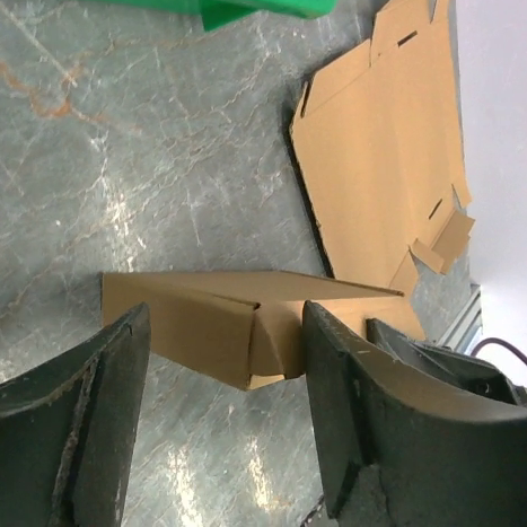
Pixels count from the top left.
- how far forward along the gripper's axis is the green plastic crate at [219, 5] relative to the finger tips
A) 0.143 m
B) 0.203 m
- A)
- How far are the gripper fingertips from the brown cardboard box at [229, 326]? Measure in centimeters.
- 0.4 cm
